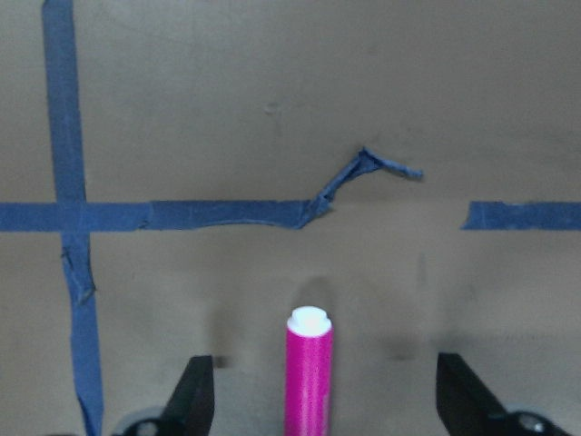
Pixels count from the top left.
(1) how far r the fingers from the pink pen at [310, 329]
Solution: about 30 millimeters
